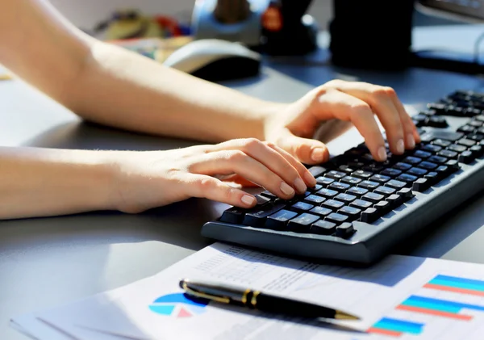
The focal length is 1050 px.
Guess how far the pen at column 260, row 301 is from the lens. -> Depth: 71.5 cm.
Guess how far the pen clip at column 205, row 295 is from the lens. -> Depth: 73.2 cm.
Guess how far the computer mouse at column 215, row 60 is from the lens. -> Depth: 134.9 cm.
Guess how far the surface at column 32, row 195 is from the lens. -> Depth: 88.9 cm.
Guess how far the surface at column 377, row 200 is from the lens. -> Depth: 82.5 cm.
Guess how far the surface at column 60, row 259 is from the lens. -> Depth: 80.1 cm.
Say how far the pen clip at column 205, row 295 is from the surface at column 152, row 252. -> Straight line: 9.5 cm.
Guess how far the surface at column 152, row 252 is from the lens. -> 81.3 cm or so.
